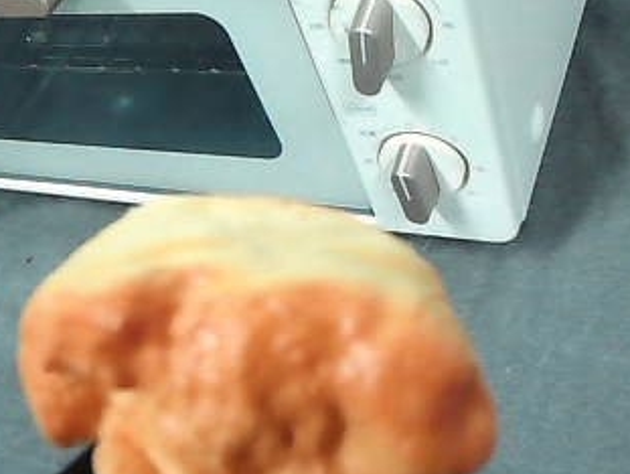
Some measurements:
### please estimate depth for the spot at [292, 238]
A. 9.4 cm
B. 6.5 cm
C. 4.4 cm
A

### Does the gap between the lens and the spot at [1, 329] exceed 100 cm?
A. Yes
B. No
B

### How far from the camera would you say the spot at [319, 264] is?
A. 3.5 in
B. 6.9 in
A

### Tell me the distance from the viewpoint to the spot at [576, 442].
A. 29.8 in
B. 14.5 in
B

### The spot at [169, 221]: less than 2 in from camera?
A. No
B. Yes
A

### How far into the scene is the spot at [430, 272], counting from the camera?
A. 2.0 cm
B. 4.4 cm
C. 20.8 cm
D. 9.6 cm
D

